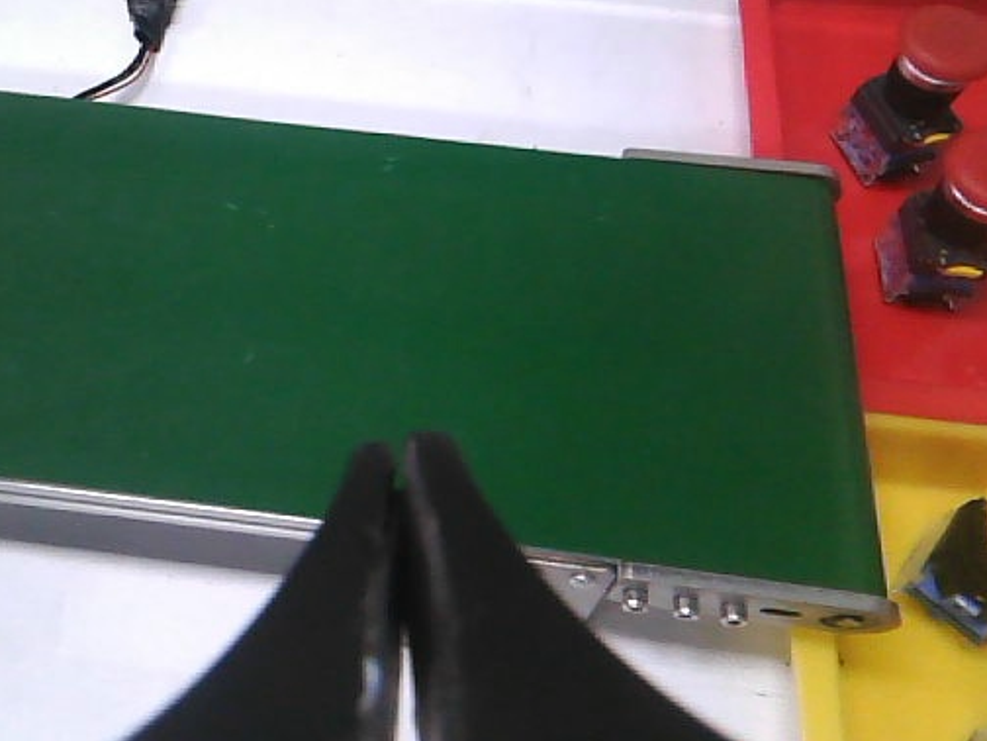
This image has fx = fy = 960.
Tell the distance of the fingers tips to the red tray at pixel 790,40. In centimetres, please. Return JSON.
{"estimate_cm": 43.3}
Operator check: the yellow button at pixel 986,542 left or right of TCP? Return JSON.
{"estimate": "right"}
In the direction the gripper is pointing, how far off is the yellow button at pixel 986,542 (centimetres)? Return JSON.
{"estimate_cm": 15.2}
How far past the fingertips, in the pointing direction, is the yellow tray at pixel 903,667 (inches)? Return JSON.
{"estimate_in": 6.4}
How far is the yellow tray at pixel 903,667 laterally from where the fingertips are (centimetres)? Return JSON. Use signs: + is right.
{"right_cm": 16.8}
